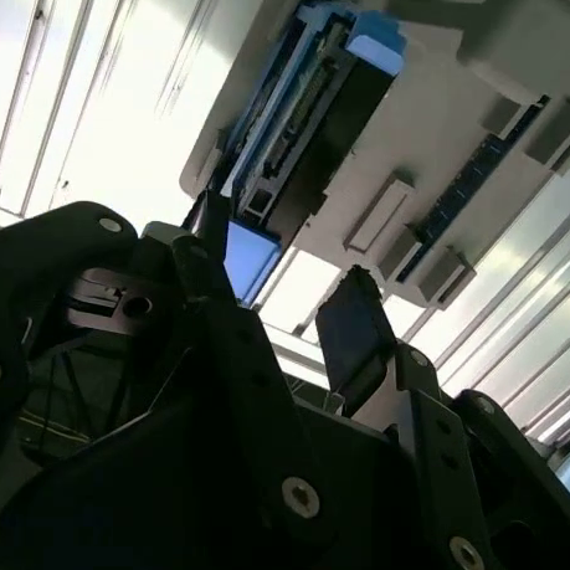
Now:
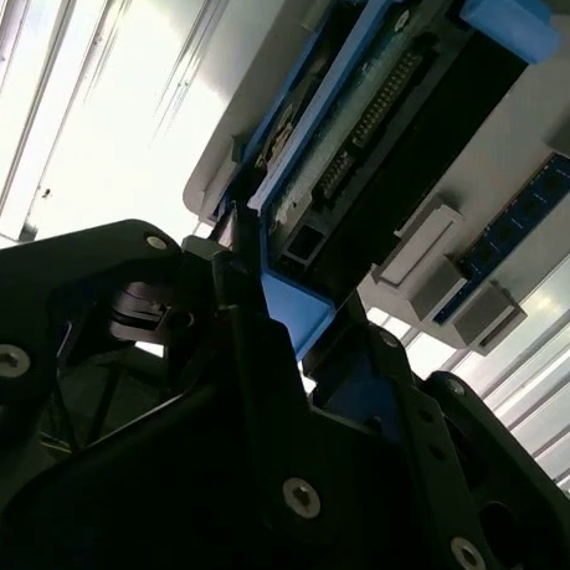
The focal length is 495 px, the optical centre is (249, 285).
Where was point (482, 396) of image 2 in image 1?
[451, 351]
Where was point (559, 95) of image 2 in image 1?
[489, 83]
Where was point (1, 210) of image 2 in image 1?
[28, 200]
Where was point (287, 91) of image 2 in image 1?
[260, 89]
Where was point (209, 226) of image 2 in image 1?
hidden
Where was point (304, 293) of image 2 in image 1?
[255, 233]
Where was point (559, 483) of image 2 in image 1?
[528, 431]
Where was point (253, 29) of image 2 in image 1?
[231, 40]
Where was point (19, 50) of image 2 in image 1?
[40, 66]
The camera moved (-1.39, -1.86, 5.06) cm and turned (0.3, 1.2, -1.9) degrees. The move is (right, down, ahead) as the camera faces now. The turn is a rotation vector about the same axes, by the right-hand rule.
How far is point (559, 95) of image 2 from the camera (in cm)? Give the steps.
In image 1: (489, 83)
Lens distortion: small
With the camera's turn undone = (489, 83) rotated by (-0.3, -1.2, 1.9) degrees = (482, 96)
Parallax in x = 482 - 559 = -77 px
Pixels from centre = 482 - 249 = 233 px
Depth = (focal length · move right - pixels from centre · move ahead) / parallax = (495 · (-1.39) - 233 · 5.06) / (-77) = (-688.05 - 1178.98) / (-77) = -1867.03 / (-77) = 24.2 cm
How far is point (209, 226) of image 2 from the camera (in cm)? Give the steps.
In image 1: hidden, so can't triangulate
Estimated depth ≈ 28.2 cm
